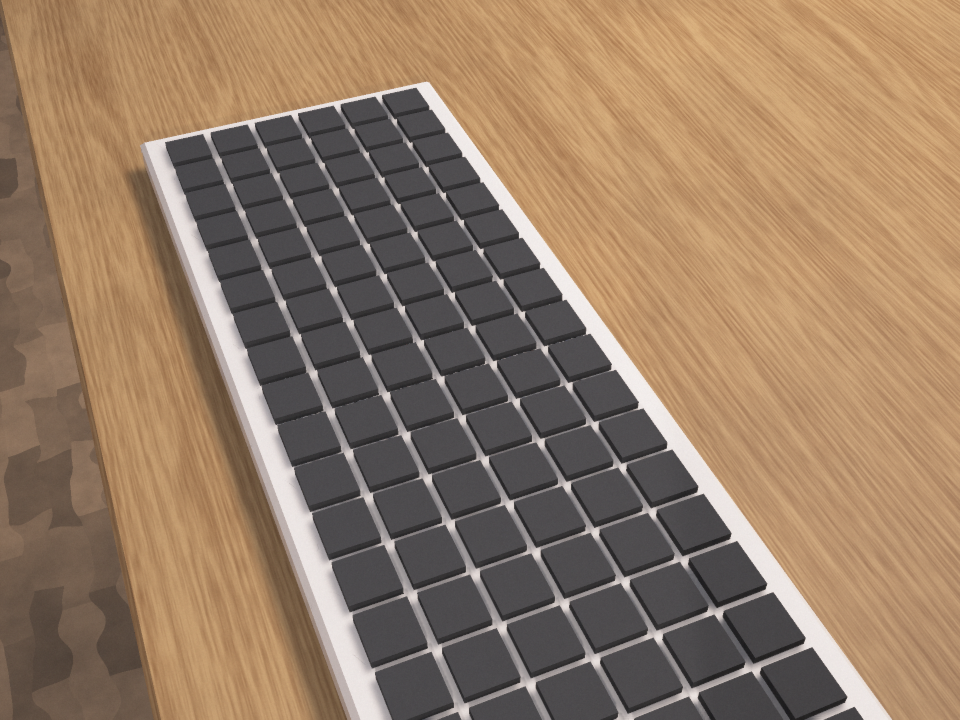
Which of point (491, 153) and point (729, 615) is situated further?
point (491, 153)

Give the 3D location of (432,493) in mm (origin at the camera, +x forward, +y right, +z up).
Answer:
(353, -14, -41)

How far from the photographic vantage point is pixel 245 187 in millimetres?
459

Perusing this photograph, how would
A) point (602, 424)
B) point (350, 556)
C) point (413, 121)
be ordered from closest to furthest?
point (350, 556)
point (602, 424)
point (413, 121)

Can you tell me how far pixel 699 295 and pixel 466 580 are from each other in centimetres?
16.6

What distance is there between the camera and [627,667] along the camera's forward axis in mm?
308

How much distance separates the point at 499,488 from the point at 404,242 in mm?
120

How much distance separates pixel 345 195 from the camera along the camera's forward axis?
1.494 feet

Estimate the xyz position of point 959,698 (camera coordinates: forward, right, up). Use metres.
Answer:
(0.320, 0.132, -0.093)

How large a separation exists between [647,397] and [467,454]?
65 millimetres

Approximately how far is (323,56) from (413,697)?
0.357m

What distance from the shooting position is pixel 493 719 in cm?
29.7

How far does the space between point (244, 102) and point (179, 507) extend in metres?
0.235

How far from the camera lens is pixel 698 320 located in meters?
0.430

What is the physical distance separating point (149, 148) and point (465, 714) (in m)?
0.289

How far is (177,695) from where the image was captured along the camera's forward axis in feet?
1.051

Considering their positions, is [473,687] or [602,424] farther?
[602,424]

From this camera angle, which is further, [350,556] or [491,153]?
[491,153]

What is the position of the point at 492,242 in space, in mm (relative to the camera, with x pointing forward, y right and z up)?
(437, 5, 44)

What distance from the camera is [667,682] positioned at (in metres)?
0.305

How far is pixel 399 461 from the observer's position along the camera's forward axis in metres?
0.358

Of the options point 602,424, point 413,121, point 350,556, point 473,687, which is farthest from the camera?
point 413,121

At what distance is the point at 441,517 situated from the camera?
343 mm
